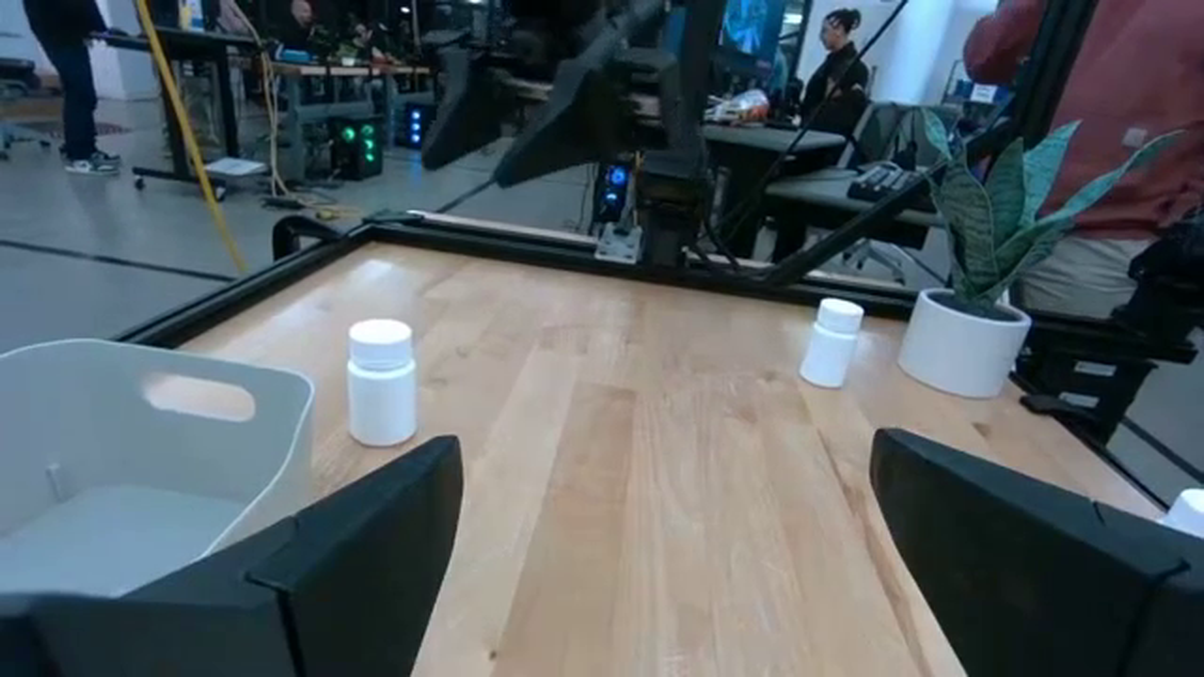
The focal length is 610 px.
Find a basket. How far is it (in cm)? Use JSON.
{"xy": [140, 480], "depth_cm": 32.1}
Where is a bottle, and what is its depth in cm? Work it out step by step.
Pixel: (382, 378)
Endpoints: (348, 383), (414, 383)
Span in the image = 414 - 348 = 66 px
Actual span ~ 3.8 cm
Depth = focal length * actual span / span in the image = 610 * 3.8 / 66 = 35.1 cm
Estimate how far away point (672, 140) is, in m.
0.343
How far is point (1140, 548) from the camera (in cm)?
6.3
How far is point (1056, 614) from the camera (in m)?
0.069
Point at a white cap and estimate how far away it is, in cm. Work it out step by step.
Pixel: (382, 337)
Endpoints: (348, 345), (411, 345)
Span in the image = 411 - 348 = 63 px
Actual span ~ 3.5 cm
Depth = focal length * actual span / span in the image = 610 * 3.5 / 63 = 33.9 cm
